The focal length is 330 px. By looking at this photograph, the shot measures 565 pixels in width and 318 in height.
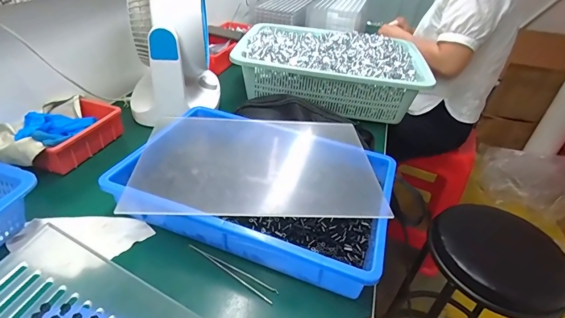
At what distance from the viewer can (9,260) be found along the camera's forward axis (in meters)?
0.240

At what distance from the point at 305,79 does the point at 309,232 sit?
364 mm

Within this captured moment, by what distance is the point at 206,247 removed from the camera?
1.386 feet

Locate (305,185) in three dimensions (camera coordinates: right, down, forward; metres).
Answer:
(0.034, 0.040, 0.497)

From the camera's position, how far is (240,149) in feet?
1.800

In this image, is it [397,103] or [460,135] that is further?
[460,135]

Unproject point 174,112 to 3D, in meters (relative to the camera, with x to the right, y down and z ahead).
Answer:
(-0.208, -0.090, 0.631)

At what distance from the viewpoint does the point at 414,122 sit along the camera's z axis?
1.121 metres

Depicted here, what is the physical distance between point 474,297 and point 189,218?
2.074 ft

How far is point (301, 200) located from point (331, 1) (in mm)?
948

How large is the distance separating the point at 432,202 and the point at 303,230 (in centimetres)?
137.6

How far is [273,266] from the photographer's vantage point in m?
0.405

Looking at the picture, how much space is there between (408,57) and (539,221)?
1607mm

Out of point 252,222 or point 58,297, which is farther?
point 252,222

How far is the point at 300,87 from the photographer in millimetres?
704

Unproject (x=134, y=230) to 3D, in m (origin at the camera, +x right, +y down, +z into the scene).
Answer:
(-0.199, 0.096, 0.440)

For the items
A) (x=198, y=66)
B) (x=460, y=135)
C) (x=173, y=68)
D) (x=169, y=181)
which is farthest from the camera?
(x=460, y=135)

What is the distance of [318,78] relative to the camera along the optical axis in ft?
2.239

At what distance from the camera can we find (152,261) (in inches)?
16.37

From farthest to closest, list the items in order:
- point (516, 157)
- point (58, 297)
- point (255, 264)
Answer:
point (516, 157)
point (255, 264)
point (58, 297)

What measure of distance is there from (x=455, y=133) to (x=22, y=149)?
1.174 metres

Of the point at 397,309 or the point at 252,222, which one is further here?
the point at 397,309

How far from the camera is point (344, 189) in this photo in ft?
1.575
